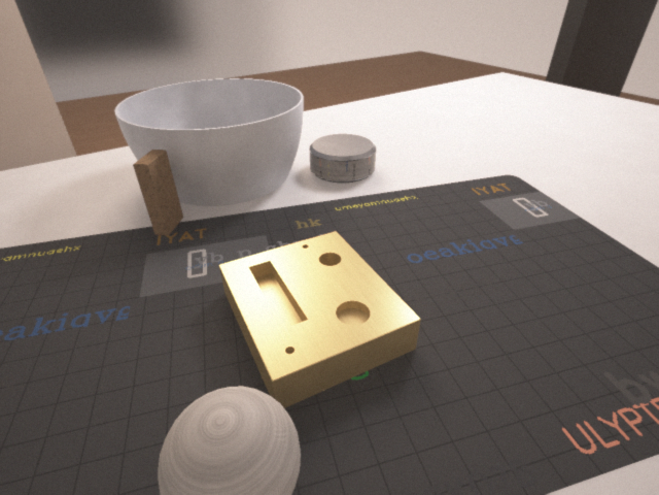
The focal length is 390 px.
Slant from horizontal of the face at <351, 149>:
0°
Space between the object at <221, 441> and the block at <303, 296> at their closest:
0.014 m
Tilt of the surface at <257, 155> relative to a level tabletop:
80°
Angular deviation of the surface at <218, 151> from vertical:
6°
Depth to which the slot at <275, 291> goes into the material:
0.013 m
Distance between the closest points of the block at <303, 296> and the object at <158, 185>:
0.113 m
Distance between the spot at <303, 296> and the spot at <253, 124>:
0.196 m
